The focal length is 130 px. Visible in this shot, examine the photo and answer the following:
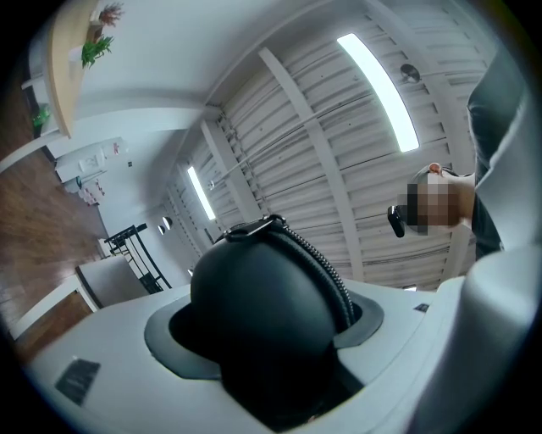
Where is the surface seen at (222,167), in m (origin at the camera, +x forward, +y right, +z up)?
(2.172, -0.858, 0.858)

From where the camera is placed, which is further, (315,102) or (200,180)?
(200,180)

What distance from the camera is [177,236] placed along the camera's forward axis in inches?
242.09

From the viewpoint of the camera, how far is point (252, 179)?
93.94 inches

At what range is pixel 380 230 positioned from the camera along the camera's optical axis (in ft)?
5.044

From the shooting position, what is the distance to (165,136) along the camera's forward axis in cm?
203.5

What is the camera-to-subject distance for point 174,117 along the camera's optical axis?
4.890 ft

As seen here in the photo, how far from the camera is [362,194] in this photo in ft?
4.965

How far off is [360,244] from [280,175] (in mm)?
1738

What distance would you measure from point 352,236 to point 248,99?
275.8 cm

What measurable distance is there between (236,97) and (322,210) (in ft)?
8.363

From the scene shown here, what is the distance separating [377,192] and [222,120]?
2989 millimetres

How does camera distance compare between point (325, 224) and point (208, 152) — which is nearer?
point (325, 224)

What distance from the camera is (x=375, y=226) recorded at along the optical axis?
1.563m

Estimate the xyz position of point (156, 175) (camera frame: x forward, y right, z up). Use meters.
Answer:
(3.082, -3.492, 1.217)

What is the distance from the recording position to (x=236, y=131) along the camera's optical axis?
7.032 feet

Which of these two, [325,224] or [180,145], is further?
[180,145]

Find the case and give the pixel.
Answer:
(263, 306)
